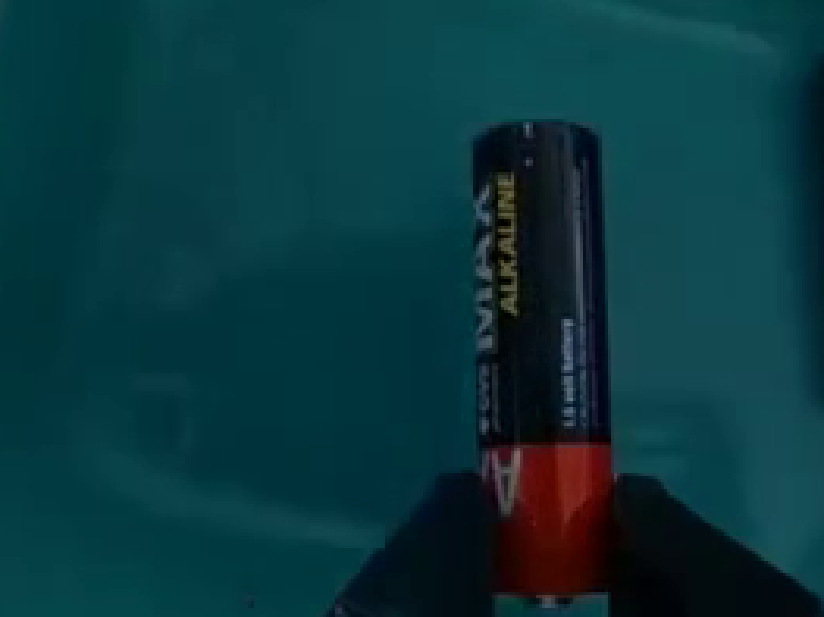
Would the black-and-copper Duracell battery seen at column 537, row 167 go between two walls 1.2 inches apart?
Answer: Yep.
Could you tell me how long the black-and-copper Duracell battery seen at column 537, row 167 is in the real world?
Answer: 2 inches.
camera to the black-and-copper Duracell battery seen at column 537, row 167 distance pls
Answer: 4 inches.
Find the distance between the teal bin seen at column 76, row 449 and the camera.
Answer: 5 inches.
